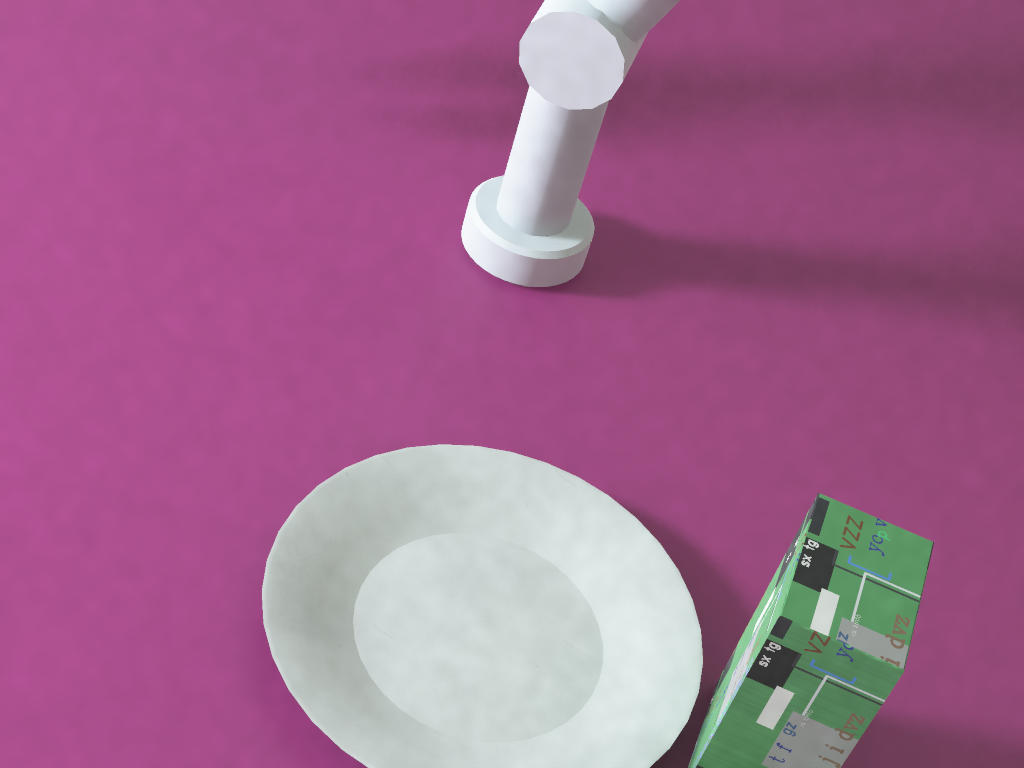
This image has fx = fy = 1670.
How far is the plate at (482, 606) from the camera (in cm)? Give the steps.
Real size: about 25.7 cm
Edge pixels: (263, 606), (693, 606)
Size in pixels = 693 - 263 = 430 px
Distance = focal length * real size / size in pixels = 1670 * 25.7 / 430 = 99.8 cm
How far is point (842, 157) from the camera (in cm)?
142.7
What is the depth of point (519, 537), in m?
1.03
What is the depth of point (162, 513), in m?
0.99
